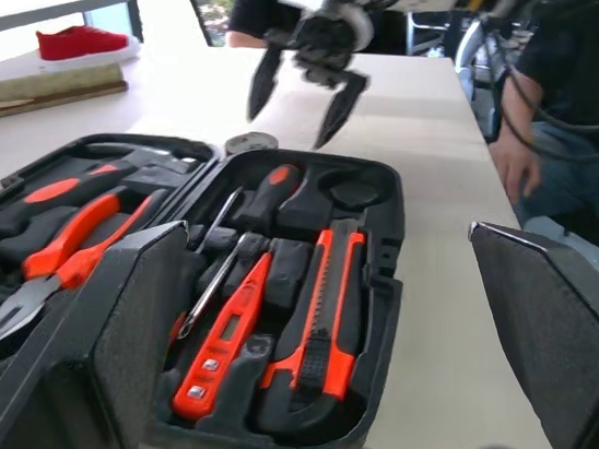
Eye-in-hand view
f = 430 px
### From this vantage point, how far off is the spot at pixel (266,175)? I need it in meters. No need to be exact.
0.35

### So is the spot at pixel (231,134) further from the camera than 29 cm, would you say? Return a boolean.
True

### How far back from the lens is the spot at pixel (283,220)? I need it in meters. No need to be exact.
0.29

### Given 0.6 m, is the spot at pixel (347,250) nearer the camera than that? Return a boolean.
True

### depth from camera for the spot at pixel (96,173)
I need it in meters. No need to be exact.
0.33

